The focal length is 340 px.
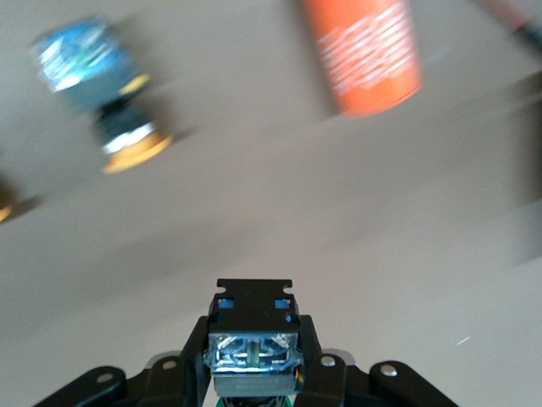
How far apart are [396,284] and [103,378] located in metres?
0.277

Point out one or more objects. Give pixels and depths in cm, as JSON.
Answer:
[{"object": "yellow button", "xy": [134, 84], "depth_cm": 19.6}]

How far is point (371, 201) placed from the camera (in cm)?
27.9

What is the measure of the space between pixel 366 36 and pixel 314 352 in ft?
0.533

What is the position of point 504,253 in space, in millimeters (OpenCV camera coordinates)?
(227, 49, 326)

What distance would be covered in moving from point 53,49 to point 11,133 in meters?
0.074

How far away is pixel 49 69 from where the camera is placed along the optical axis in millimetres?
183

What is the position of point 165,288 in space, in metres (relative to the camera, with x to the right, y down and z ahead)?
(-0.088, 0.071, 0.287)

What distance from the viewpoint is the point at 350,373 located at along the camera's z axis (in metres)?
0.116

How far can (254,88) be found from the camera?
8.97 inches

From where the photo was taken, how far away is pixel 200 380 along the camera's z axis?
0.131 metres

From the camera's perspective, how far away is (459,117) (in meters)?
0.257

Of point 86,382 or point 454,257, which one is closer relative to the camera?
point 86,382

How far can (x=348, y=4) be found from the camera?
7.11 inches

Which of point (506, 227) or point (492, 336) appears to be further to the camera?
point (492, 336)

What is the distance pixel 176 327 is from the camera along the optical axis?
30.7 cm

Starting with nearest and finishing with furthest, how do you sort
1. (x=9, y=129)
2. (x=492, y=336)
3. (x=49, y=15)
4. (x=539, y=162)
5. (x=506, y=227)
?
(x=49, y=15), (x=9, y=129), (x=539, y=162), (x=506, y=227), (x=492, y=336)
